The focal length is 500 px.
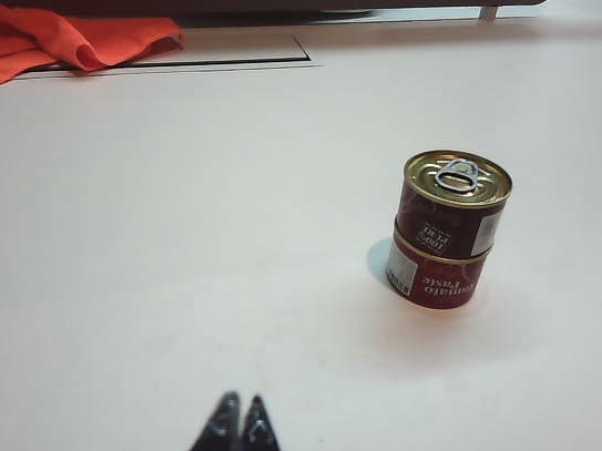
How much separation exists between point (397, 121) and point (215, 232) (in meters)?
0.233

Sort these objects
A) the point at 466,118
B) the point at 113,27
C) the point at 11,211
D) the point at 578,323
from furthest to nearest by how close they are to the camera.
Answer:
the point at 113,27
the point at 466,118
the point at 11,211
the point at 578,323

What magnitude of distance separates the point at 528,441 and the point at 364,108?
1.147 ft

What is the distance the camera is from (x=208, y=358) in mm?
256

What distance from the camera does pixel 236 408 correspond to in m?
0.235

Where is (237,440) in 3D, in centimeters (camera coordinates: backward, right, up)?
(-22.3, -2.8, -9.4)

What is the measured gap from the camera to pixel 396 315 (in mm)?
286

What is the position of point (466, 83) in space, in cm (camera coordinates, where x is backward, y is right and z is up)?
(-56.5, 18.5, 15.9)

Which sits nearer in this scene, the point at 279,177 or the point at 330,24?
the point at 279,177

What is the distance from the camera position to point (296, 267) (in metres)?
0.312

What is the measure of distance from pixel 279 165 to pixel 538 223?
0.197 m

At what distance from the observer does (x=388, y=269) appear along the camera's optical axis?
1.002 feet

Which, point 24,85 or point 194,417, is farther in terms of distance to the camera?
point 24,85

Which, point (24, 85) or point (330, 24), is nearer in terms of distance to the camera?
point (24, 85)

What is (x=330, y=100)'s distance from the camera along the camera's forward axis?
51.5cm

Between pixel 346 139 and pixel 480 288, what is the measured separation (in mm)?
196

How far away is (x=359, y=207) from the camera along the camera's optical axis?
1.204ft

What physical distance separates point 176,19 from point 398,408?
2.060 ft

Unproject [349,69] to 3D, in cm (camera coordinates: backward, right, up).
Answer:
(-58.7, 5.7, 18.3)

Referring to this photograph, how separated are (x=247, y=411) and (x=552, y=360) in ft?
0.521

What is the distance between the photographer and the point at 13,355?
0.826 ft

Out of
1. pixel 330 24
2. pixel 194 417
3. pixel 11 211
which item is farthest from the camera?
pixel 330 24

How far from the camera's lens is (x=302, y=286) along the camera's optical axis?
30.0 centimetres
